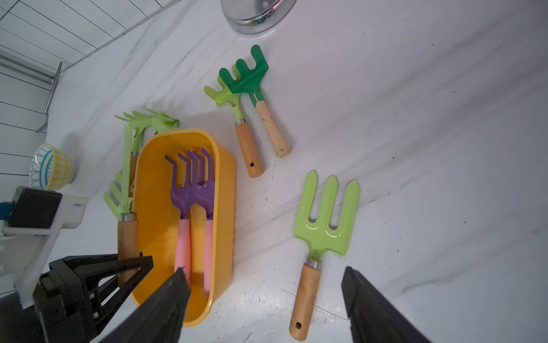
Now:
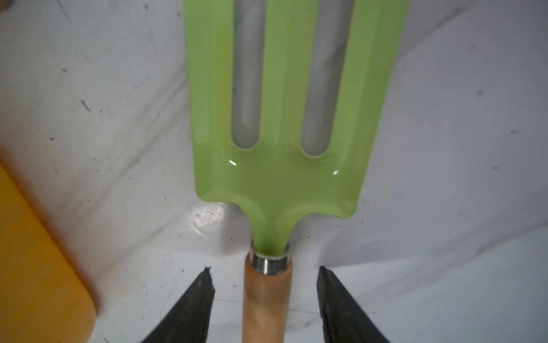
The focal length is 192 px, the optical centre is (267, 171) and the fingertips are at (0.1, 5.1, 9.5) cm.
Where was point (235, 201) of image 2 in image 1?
[304, 238]
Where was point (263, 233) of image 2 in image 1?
[313, 252]
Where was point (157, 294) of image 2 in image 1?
[258, 279]
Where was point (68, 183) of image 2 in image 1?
[248, 220]
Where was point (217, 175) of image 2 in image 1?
[300, 229]
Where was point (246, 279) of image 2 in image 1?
[302, 271]
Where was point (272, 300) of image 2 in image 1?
[311, 277]
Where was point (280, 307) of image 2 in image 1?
[313, 282]
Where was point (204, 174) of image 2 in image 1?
[297, 227]
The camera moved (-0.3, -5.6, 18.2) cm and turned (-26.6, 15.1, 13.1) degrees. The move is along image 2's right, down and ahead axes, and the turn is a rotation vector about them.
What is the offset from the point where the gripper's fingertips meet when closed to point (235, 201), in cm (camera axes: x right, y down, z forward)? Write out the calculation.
Match in image 1: (304, 238)
Lens distortion: small, but non-square pixels can throw off triangulation
Estimated depth ~ 7.9 cm
Right of the camera ~ -1.4 cm
Down from the camera ~ 1.1 cm
From the fingertips = (right, down, depth) - fingertips = (-1.4, 1.1, 7.9) - (0.1, 5.1, 9.5) = (-1.5, -4.0, -1.6) cm
Would closing now pinch that exact spot? no
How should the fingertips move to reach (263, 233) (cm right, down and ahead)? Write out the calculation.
Match in image 1: (313, 252)
Lens distortion: small, but non-square pixels can throw off triangulation
Estimated depth ~ 7.8 cm
Right of the camera = (x - centre x) * depth / focal length = (263 - 267) * 7.8 / 192 = -0.2 cm
Down from the camera = (y - centre y) * depth / focal length = (233 - 171) * 7.8 / 192 = 2.5 cm
From the fingertips = (right, down, depth) - fingertips = (-0.2, 2.5, 7.8) - (0.1, 5.1, 9.5) = (-0.3, -2.6, -1.7) cm
Would closing now pinch that exact spot? no
